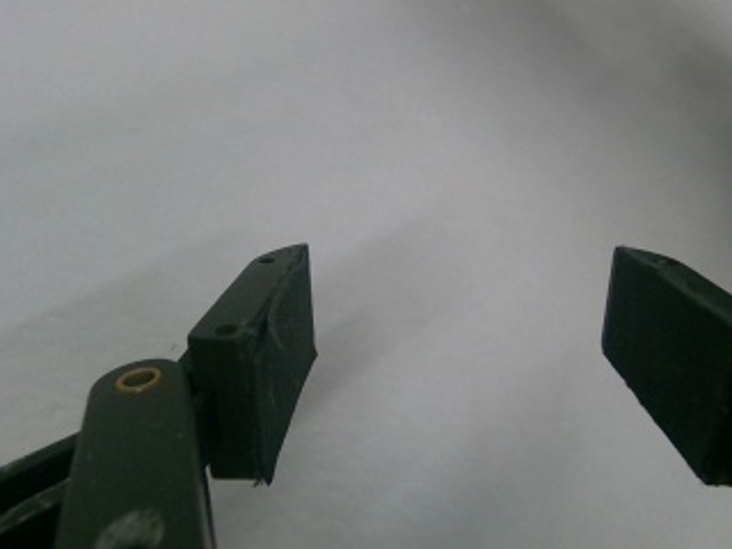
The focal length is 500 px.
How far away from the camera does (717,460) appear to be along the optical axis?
7.1cm

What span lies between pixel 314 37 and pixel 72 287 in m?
0.120

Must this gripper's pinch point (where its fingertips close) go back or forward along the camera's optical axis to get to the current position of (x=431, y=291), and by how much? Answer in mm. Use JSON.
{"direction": "forward", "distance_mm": 46}

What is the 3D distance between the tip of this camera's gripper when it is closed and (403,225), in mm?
57

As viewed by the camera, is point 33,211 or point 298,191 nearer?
point 33,211

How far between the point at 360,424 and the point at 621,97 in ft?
0.656

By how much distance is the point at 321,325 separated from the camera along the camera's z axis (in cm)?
14.2

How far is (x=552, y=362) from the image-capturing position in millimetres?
158

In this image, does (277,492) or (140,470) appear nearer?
(140,470)

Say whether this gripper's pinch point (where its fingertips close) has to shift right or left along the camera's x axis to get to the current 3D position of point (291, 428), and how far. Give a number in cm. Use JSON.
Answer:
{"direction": "left", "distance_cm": 3.9}

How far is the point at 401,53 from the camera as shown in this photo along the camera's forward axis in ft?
0.645

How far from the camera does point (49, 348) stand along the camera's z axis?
122 millimetres

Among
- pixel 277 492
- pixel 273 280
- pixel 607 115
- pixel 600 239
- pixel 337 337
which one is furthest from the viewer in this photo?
pixel 607 115

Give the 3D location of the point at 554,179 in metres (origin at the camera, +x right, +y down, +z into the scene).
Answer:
(0.075, -0.038, 0.192)

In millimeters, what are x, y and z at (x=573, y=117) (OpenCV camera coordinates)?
(91, -69, 212)

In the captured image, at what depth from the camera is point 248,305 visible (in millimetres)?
78

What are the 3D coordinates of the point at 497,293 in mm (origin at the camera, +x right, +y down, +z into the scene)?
(44, 7, 163)

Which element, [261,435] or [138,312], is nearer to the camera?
[261,435]

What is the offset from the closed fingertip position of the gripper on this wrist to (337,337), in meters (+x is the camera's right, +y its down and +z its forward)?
(-0.028, 0.016, 0.032)

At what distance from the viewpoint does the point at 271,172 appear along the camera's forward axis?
15.8 cm

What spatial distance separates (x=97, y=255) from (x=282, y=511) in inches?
3.13

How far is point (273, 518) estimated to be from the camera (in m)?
0.120

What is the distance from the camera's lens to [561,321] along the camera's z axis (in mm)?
166

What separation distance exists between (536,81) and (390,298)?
13.1 centimetres

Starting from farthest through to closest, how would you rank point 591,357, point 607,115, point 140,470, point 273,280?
point 607,115
point 591,357
point 273,280
point 140,470

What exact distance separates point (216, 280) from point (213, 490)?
0.053 meters

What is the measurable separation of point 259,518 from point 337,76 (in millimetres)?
144
